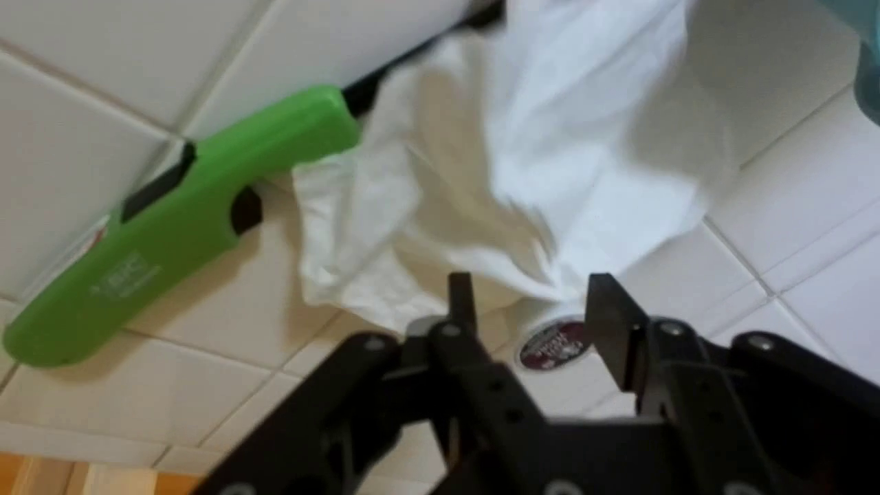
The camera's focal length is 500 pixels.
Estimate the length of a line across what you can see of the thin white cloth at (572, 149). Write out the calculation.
Physical span: about 18.9 cm
Edges: (297, 196), (724, 124)
Span in pixels = sqrt((724 - 297)^2 + (196 - 124)^2) = 433 px
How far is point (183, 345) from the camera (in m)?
0.26
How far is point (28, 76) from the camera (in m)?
0.16
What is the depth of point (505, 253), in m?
0.20
